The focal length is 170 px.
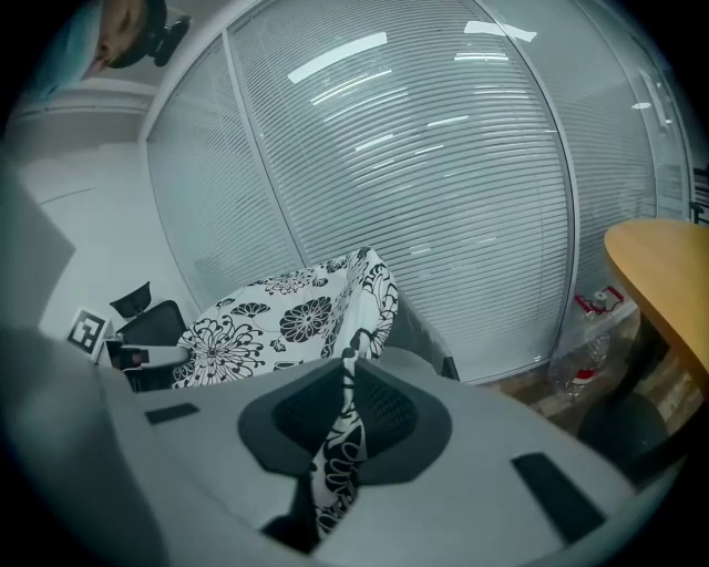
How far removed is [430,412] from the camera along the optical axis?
0.159 ft

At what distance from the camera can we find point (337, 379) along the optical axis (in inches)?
3.70

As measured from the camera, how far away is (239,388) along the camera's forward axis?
57 mm

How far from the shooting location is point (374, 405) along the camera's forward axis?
8.1 centimetres

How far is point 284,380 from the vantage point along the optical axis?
6.9 cm

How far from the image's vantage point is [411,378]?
0.250 feet
